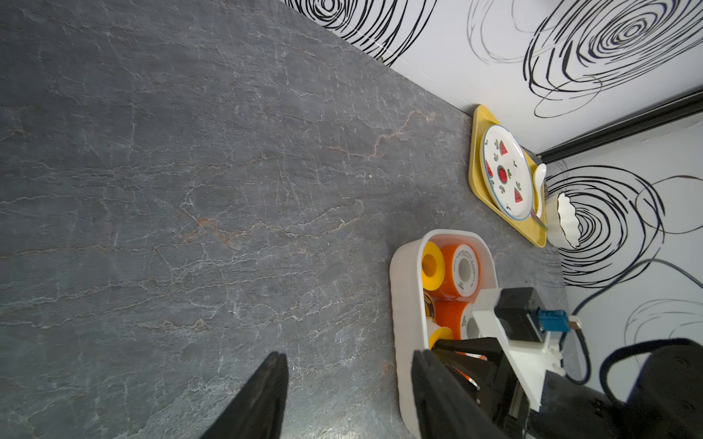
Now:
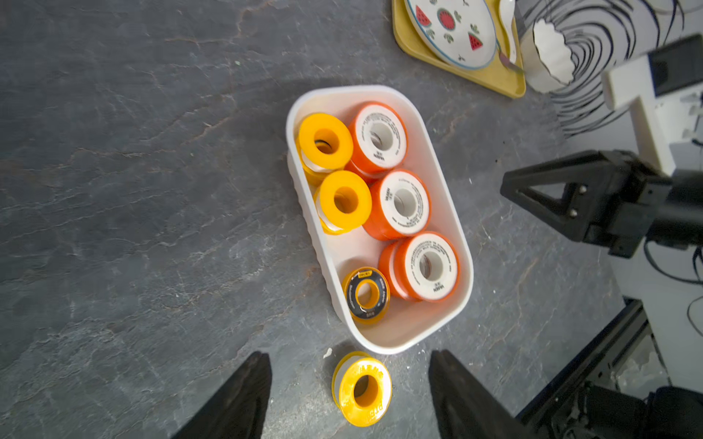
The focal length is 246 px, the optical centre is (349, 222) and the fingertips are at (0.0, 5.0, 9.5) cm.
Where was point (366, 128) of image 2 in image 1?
[457, 261]
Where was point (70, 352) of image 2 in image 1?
[209, 406]
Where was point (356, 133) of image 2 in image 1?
[452, 264]
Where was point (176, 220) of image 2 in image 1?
[307, 297]
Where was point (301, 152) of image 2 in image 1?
[420, 271]
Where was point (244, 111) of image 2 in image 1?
[367, 216]
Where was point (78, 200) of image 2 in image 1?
[247, 265]
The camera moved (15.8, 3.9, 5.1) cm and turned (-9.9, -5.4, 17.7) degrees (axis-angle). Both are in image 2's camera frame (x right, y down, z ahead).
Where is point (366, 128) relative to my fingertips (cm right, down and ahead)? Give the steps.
In image 1: (457, 261)
Lens distortion: small
With the camera's turn undone = (457, 261) rotated by (9.9, 5.4, -17.7) degrees = (486, 180)
Parallax in x = 486 - 366 = 120 px
Pixels from centre = 486 - 349 = 137 px
Depth = (focal length * move right - pixels from centre * move ahead) / parallax = (246 * 15.8 - 137 * 5.1) / 120 = (3886.8 - 698.7) / 120 = 3188.1 / 120 = 26.6 cm
Right of the camera: about 1.9 cm
Down from the camera: about -9.5 cm
Offset = (right, down, depth) - fingertips = (1.9, -9.5, 26.6) - (0.0, 5.0, 9.5) = (1.9, -14.5, 17.1) cm
Would the fingertips close on that exact spot? no
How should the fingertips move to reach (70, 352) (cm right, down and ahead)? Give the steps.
In image 1: (209, 406)
Lens distortion: small
With the camera's turn undone = (209, 406) rotated by (9.9, 5.4, -17.7) degrees = (298, 367)
Parallax in x = 298 - 70 = 228 px
Pixels from centre = 298 - 349 = -51 px
Depth = (focal length * move right - pixels from centre * move ahead) / parallax = (246 * 15.8 - (-51) * 5.1) / 228 = (3886.8 - (-260.1)) / 228 = 4146.9 / 228 = 18.2 cm
Right of the camera: about -20.7 cm
Down from the camera: about 9.1 cm
Offset = (right, down, depth) - fingertips = (-20.7, 9.1, 18.2) - (0.0, 5.0, 9.5) = (-20.7, 4.1, 8.7) cm
Would the fingertips close on that exact spot? no
